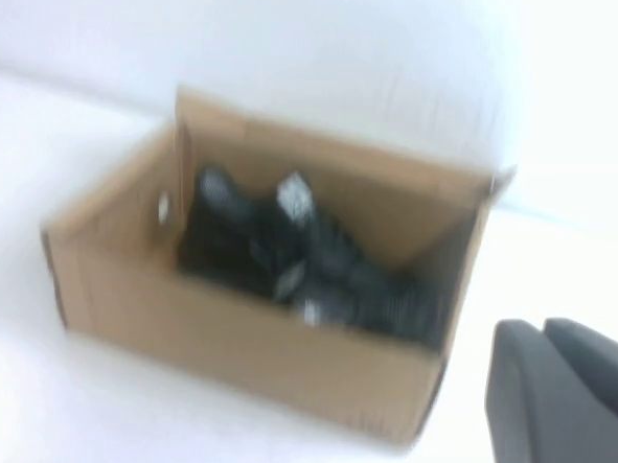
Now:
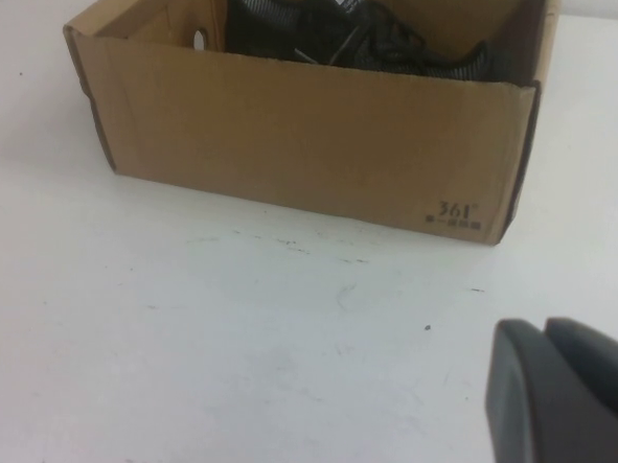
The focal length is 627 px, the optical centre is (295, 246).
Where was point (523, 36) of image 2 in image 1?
[446, 263]
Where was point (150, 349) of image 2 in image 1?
out of view
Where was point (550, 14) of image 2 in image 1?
[465, 277]
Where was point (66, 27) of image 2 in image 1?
[43, 232]
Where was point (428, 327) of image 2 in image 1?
out of view
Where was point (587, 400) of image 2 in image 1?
on the gripper
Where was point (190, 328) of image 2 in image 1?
out of view
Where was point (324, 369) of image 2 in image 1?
out of view
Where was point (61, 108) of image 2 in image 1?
[21, 253]
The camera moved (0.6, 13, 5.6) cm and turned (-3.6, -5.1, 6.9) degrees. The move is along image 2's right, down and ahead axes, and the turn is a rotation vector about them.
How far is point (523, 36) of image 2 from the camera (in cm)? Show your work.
Same point in image 1: (446, 263)
Lens distortion: small
Without the rotation = (446, 263) rotated by (3.6, 5.1, -6.9) degrees = (505, 201)
Disparity in y = 201 - 36 = 165 px
Pixels from centre = 201 - 246 = -45 px
Depth = (focal length × move down - pixels from centre × move ahead) / disparity = (627 × 13 - (-45) × 5.6) / 165 = (8151 - (-252)) / 165 = 8403 / 165 = 50.9 cm
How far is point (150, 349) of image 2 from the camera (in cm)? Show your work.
Same point in image 1: out of view, so can't triangulate
Depth by eye ≈ 39.3 cm
